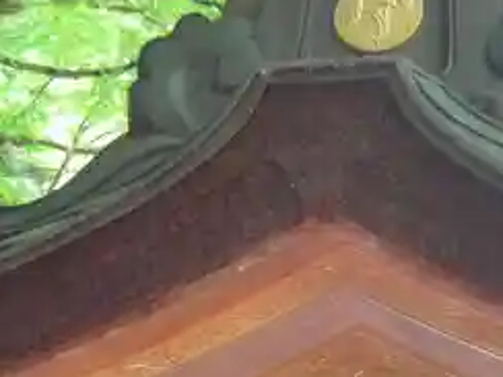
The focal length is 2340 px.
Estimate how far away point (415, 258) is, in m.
2.761
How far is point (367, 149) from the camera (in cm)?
275.4
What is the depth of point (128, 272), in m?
2.826
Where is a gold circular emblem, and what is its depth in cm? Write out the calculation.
Pixel: (378, 13)
Opposite edges: (337, 27), (421, 1)
Apparent size = sqrt((421 - 337)**2 + (27 - 1)**2) = 88 px
Real size ~ 14.1 cm
Distance from the camera = focal length * real size / apparent size = 2340 * 14.1 / 88 = 374.9 cm
